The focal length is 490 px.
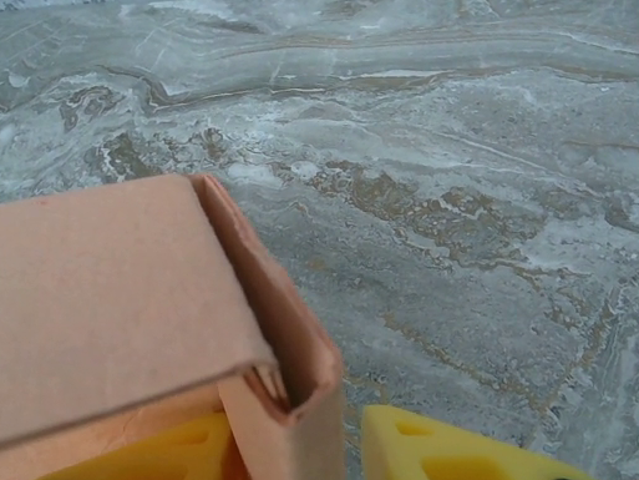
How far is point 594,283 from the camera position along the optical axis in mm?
215

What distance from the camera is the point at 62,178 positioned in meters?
0.321

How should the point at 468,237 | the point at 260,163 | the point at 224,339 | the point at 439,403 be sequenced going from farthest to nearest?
the point at 260,163 → the point at 468,237 → the point at 439,403 → the point at 224,339

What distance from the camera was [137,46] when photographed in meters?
0.396

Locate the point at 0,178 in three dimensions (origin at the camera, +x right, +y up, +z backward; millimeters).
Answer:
(-226, 43, -333)

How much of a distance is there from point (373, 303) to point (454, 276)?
0.040 m

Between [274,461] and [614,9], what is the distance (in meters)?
0.359

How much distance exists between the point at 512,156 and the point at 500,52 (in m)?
0.087

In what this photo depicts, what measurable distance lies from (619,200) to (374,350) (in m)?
0.138

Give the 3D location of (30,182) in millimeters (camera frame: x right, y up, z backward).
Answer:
(-199, 40, -325)

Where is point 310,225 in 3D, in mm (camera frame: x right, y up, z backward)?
(-5, 8, -261)

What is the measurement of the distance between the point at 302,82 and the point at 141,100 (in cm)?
12.2

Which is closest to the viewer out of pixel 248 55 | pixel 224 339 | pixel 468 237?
pixel 224 339

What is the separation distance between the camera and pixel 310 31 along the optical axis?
1.183ft

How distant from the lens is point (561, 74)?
0.952 feet

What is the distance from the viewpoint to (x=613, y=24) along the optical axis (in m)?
0.306

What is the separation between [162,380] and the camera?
56 millimetres

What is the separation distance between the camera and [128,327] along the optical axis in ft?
0.197

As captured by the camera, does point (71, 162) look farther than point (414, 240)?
Yes

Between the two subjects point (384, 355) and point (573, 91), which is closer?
point (384, 355)

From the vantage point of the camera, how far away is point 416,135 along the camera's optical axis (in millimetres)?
283

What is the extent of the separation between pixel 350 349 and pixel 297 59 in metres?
0.220

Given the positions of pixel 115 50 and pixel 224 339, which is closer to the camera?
pixel 224 339
